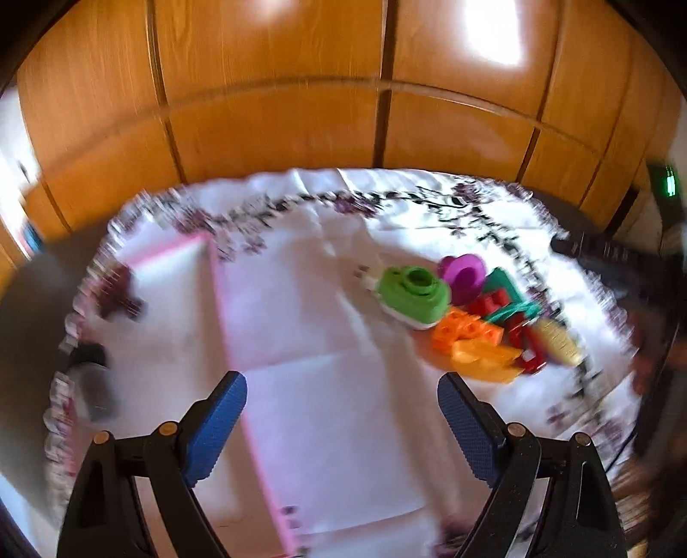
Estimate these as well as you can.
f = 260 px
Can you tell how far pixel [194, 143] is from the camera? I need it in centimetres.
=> Approximately 35.7cm.
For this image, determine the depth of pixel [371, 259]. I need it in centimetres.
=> Roughly 28.3cm from the viewpoint.
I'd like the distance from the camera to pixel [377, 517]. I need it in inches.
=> The depth is 5.4in.
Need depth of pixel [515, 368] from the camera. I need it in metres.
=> It's roughly 0.195m from the lens.
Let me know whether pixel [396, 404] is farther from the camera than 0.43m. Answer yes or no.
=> No.
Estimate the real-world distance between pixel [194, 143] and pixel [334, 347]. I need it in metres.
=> My estimate is 0.433m.
